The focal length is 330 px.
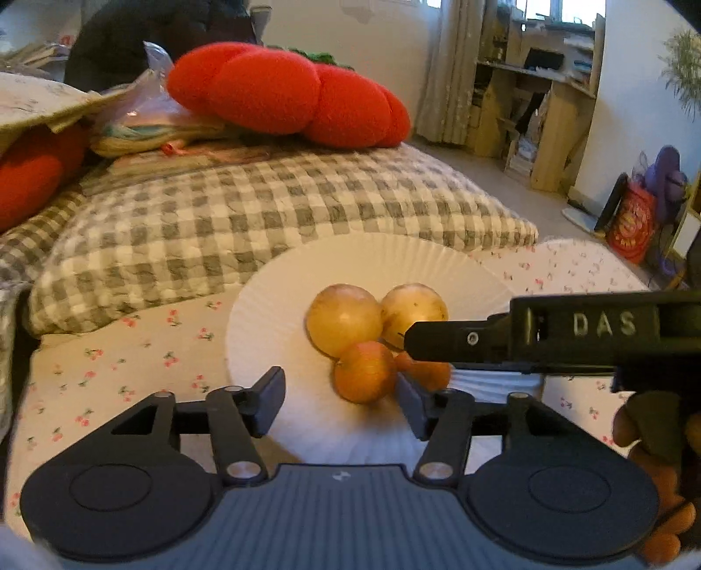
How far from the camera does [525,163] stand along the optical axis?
1614 mm

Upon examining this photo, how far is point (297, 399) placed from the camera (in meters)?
0.183

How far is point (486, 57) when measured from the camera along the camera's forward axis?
5.762ft

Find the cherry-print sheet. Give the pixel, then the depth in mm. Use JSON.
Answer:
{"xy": [109, 364], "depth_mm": 213}

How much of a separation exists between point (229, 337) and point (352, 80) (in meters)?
0.351

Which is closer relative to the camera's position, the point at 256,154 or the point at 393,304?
the point at 393,304

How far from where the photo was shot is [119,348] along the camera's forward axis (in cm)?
22.4

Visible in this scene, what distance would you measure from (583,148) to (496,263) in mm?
1959

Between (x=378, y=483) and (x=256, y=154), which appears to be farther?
(x=256, y=154)

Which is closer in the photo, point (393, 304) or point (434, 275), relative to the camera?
point (393, 304)

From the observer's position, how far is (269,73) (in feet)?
0.976

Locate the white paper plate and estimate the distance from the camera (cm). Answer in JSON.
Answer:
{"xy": [262, 316], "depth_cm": 21.6}

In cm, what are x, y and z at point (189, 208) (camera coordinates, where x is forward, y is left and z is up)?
(27.0, 13.9, 8.5)

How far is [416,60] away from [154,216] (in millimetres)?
2366

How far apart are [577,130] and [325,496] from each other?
7.397 ft

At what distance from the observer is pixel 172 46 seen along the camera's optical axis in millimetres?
624

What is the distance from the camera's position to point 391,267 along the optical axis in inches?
10.71

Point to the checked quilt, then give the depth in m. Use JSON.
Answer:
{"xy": [262, 210], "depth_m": 0.283}

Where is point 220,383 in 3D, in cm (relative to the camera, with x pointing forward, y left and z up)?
(21.5, 8.4, -5.9)

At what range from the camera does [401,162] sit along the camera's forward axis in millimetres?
386
